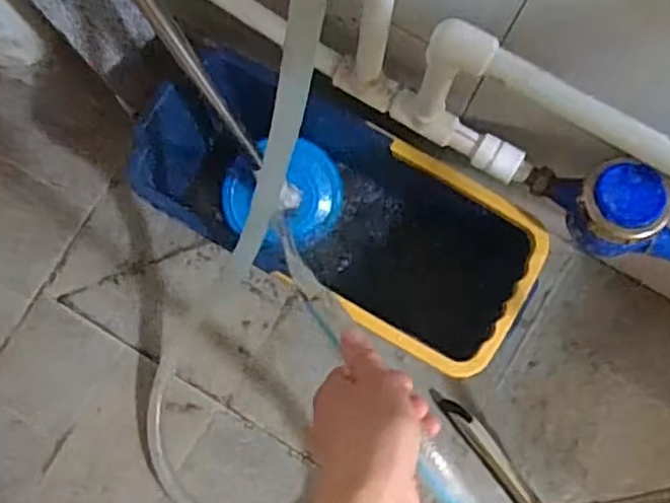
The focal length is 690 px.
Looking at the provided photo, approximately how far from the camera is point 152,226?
3.074 ft

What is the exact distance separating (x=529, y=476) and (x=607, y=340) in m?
0.21

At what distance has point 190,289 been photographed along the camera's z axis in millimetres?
908

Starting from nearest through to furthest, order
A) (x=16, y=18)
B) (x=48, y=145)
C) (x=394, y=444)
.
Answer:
(x=394, y=444)
(x=16, y=18)
(x=48, y=145)

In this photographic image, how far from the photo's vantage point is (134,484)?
884 millimetres

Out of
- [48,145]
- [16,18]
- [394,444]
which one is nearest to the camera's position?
[394,444]

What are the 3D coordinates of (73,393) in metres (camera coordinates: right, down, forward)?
(-0.345, 0.188, 0.911)

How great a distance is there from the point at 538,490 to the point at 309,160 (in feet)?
1.66

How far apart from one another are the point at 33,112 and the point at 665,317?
0.91 metres

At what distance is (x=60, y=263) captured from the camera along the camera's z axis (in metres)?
0.94

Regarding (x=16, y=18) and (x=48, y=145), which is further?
(x=48, y=145)

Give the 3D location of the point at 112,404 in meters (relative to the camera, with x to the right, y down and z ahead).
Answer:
(-0.293, 0.200, 0.908)

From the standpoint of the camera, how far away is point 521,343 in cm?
92.2

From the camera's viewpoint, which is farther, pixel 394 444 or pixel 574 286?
pixel 574 286

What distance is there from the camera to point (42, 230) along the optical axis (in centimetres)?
98.3

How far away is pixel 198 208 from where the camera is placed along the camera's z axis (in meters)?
0.86

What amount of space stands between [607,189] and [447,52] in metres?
0.21

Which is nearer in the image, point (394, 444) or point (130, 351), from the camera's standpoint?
point (394, 444)

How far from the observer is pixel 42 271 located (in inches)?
38.18

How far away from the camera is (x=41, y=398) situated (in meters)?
0.91

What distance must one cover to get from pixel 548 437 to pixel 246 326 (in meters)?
0.42

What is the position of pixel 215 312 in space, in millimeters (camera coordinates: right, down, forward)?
(-159, 81, 918)

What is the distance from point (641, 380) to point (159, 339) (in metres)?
0.64
